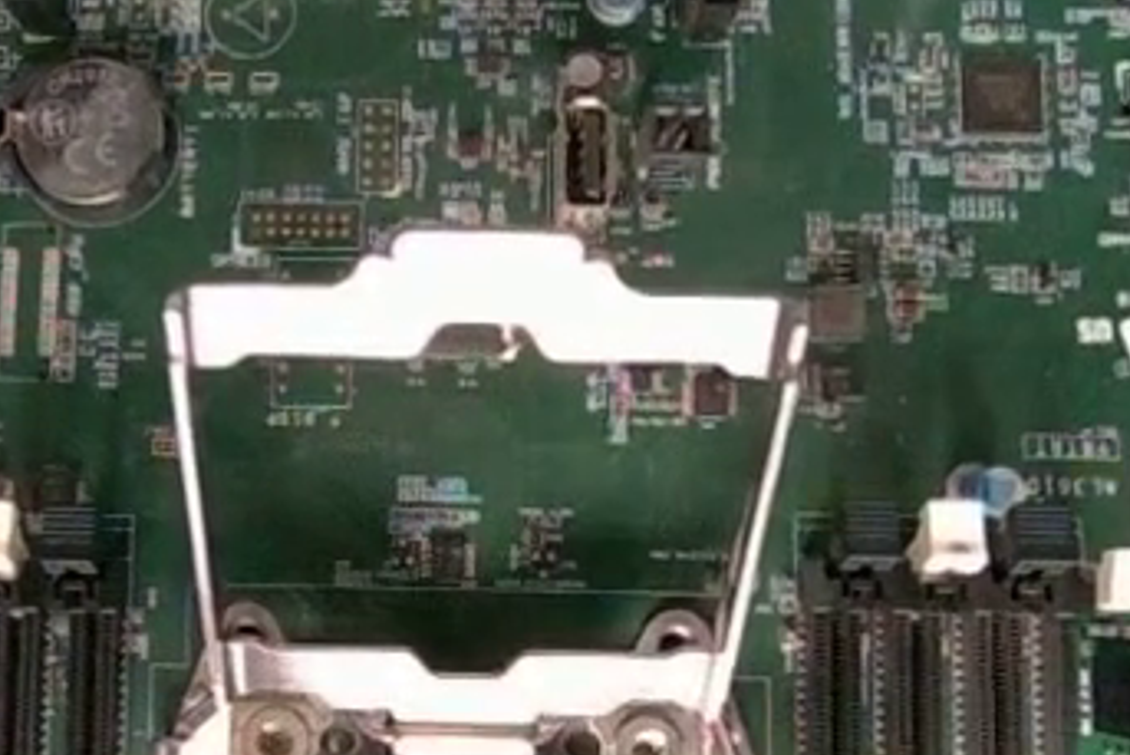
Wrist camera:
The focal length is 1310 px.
(1) To put the motherboard at (1085, 694) at the chip at (996, 80), which way in the frame must it move? Answer with up or down.
Solution: up
(2) Which lateral direction should the motherboard at (1085, 694) be displaced in so that it is horizontally centred in the frame, the camera remaining stationary?
Solution: left
